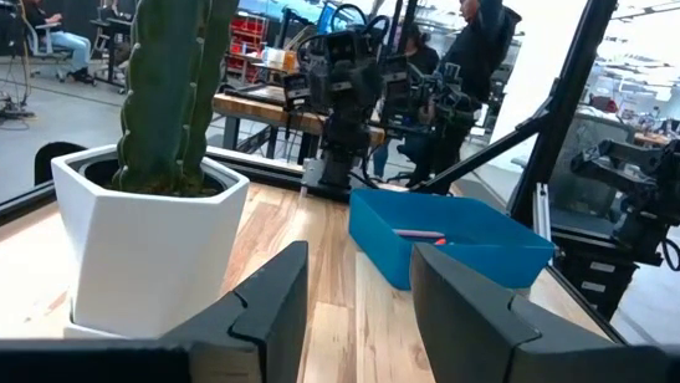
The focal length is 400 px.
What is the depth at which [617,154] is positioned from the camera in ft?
2.49

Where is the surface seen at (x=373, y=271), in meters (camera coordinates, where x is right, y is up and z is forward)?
(0.044, -0.106, 0.533)

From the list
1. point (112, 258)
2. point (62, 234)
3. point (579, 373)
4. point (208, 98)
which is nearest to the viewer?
point (579, 373)

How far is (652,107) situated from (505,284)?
14.068 ft

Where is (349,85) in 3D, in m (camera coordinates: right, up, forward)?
(0.016, 0.173, 0.657)

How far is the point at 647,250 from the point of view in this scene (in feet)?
2.56

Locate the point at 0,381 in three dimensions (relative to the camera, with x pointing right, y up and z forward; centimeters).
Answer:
(-2.9, -1.6, 3.4)

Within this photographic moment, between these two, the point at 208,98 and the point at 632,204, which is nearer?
the point at 208,98

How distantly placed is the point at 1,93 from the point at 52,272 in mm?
4266

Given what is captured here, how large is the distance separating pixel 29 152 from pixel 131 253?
3.35 m

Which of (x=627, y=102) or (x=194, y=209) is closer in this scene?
(x=194, y=209)

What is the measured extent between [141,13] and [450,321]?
0.27 metres

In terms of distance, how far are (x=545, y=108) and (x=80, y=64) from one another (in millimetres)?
5390

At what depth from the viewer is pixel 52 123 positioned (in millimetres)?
3575

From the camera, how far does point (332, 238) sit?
604 mm

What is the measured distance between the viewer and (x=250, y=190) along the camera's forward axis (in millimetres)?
721

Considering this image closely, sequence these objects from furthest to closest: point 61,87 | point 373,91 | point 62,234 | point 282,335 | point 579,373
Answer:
point 61,87
point 373,91
point 62,234
point 282,335
point 579,373

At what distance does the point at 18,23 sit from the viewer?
3.82 m

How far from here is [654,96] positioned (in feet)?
12.32

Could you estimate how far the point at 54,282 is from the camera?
36.9 centimetres

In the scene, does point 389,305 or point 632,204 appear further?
point 632,204

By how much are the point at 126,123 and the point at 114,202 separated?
0.200 feet

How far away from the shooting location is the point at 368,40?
2.096 ft
